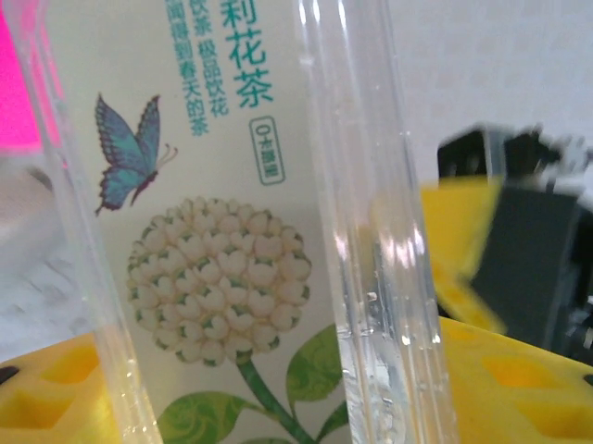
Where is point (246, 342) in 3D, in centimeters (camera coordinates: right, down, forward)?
(-0.8, 2.1, 6.2)

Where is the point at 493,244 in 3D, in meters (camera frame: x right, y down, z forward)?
(0.062, 0.008, 0.113)

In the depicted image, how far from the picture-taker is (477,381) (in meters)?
0.07

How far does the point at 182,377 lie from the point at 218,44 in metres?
0.06

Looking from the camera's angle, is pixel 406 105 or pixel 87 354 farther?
pixel 406 105

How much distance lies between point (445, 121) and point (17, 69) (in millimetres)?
576

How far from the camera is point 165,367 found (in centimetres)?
6.3

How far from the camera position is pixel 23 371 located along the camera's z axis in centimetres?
6.5

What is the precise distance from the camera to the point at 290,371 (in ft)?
0.21

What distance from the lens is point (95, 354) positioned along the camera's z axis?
7.2 centimetres

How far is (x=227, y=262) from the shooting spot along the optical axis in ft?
0.20

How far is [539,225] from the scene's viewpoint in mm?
116

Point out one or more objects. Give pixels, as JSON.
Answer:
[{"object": "clear tea bottle", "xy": [213, 240]}]

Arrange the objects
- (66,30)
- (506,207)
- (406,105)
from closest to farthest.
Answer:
(66,30) < (506,207) < (406,105)

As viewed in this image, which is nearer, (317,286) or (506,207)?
(317,286)

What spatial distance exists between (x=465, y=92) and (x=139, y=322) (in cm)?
62.7

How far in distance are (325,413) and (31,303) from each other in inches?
11.56

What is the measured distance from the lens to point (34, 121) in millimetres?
165
